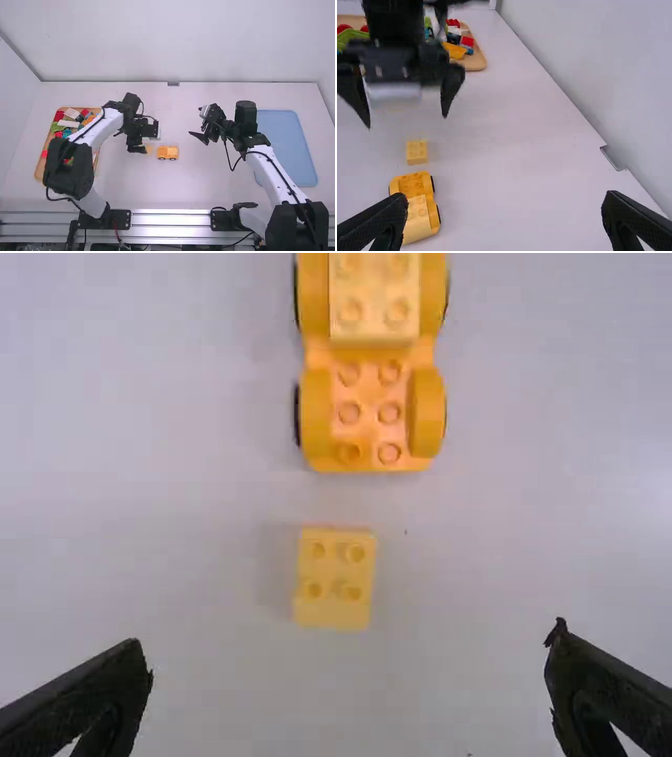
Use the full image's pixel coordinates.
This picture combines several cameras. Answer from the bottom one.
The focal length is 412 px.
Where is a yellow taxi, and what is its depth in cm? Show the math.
Position in the image: (370, 422)
Opposite edges: (304, 362), (434, 362)
Span in pixels = 434 - 304 = 130 px
True span ≈ 5.3 cm
Distance = focal length × true span / span in pixels = 412 × 5.3 / 130 = 16.8 cm
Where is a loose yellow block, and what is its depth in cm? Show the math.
Position in the image: (334, 582)
Opposite edges: (329, 627), (338, 528)
Span in pixels = √((338 - 329)² + (627 - 528)²) = 99 px
True span ≈ 4.4 cm
Distance = focal length × true span / span in pixels = 412 × 4.4 / 99 = 18.3 cm
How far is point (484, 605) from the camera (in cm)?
20.0
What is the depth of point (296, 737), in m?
0.204
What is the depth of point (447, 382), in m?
0.190
